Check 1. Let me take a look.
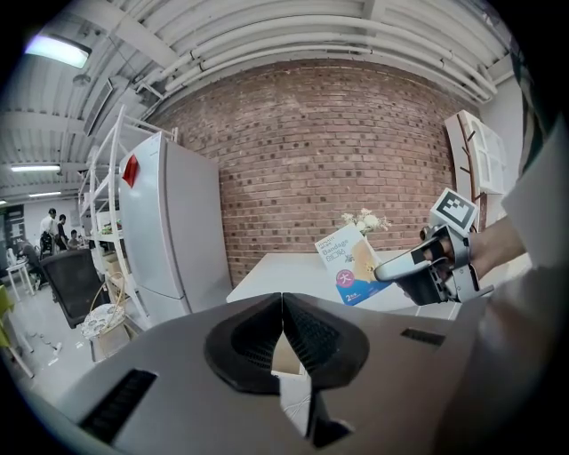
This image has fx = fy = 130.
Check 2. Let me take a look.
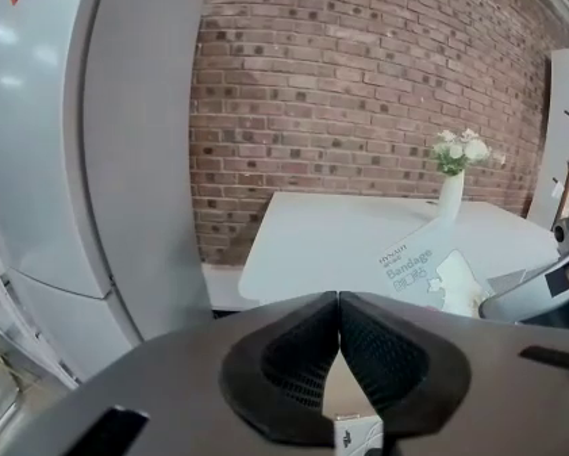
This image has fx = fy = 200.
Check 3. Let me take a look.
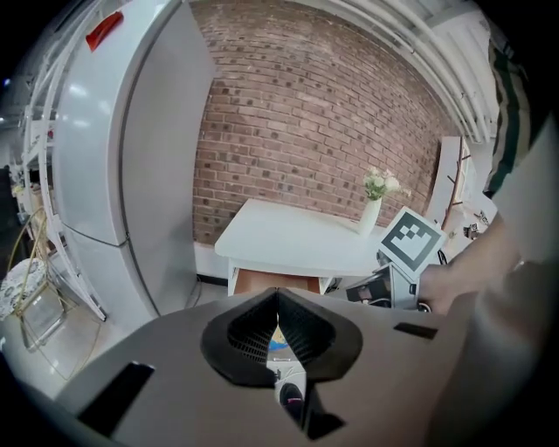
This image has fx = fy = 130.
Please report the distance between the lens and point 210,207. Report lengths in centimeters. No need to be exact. 79
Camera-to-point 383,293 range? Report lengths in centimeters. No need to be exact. 12
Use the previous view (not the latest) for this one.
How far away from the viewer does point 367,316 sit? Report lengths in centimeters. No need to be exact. 8
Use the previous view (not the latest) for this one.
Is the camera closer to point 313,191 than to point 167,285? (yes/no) no
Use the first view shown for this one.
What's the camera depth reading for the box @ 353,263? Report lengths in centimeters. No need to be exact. 20
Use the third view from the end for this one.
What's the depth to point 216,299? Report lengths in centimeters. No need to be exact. 86
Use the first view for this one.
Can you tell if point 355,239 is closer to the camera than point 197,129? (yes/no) yes
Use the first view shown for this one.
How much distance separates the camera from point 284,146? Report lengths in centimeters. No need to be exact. 90
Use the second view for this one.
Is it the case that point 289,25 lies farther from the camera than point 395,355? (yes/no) yes
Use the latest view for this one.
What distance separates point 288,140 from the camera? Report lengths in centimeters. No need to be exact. 69
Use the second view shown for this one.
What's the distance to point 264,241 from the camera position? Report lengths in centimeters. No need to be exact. 49
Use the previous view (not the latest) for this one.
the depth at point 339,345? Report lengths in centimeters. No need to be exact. 11
